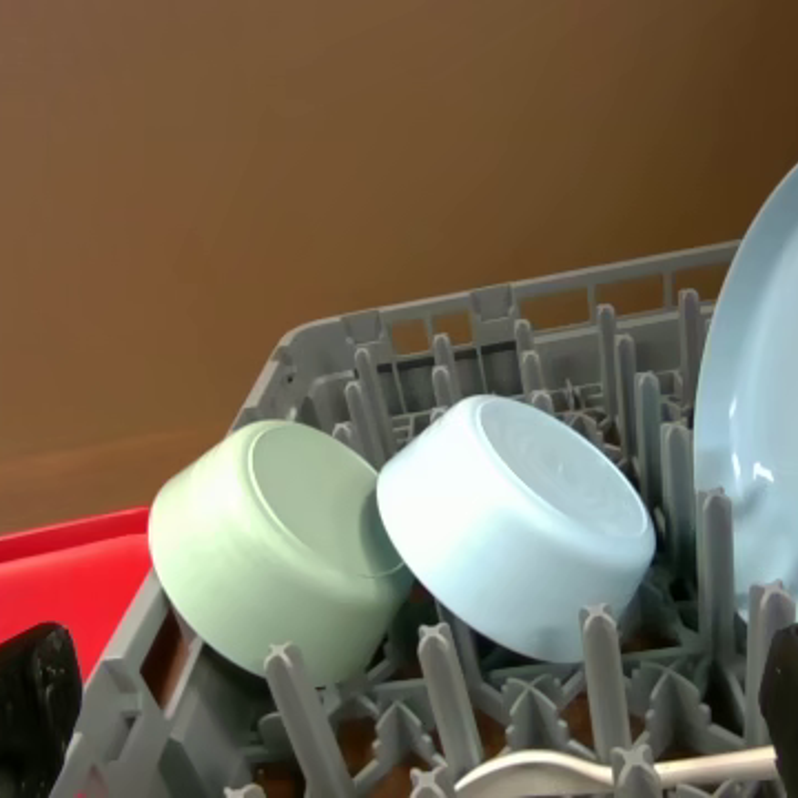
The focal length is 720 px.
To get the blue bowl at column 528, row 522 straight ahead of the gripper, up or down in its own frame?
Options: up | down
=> down
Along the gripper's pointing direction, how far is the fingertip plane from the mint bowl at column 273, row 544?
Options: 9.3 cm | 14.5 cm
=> 14.5 cm
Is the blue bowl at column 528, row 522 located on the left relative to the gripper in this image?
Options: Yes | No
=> No
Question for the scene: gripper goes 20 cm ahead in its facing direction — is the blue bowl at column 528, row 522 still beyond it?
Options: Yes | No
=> No
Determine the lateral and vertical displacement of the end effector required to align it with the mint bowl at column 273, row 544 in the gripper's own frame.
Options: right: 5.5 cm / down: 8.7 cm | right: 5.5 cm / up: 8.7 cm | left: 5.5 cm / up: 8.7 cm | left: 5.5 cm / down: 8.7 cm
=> left: 5.5 cm / down: 8.7 cm
